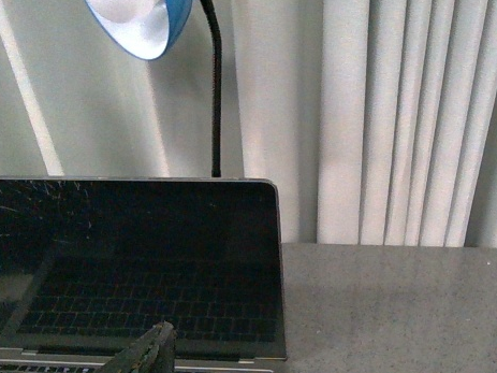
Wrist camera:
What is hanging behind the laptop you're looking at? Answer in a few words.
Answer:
A pale, pleated curtain
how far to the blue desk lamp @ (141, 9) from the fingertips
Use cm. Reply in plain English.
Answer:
The straight-line distance between the gripper tips and the blue desk lamp @ (141, 9) is 36.7 cm.
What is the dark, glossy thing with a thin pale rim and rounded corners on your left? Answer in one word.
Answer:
Laptop
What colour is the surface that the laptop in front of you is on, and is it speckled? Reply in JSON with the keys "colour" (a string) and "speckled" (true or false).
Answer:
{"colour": "grey", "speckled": true}
